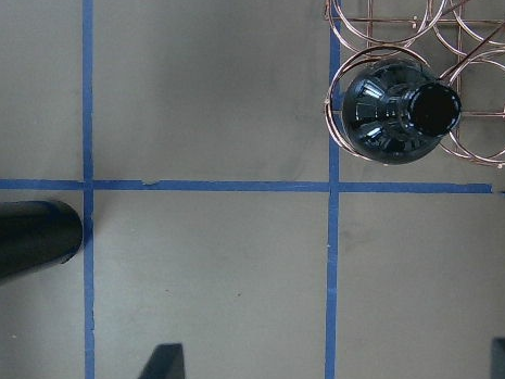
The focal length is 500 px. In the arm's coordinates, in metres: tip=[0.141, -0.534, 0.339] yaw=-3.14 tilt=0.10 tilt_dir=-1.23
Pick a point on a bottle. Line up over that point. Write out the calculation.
Bottle: pixel (399, 112)
Going straight down, the gripper lands at: (322, 227)
Offset right in the picture ≈ 0.037 m
Offset up in the picture ≈ 0.087 m
Picture right, in the arm's axes = (cos(yaw), sin(yaw)) = (cos(-3.14), sin(-3.14)) = (-1.000, -0.002)
Picture up, in the arm's axes = (-sin(yaw), cos(yaw)) = (0.002, -1.000)
Move = offset right × picture right + offset up × picture up = 0.037 × (-1.000, -0.002) + 0.087 × (0.002, -1.000) = (-0.037, -0.087) m
New position = tip + move = (0.141, -0.534) + (-0.037, -0.087) = (0.104, -0.621) m
Length of the move = √((-0.037)² + (-0.087)²) = 0.095 m
Lined up already (within 0.02 m)? 0.095 ≥ 0.02, so no
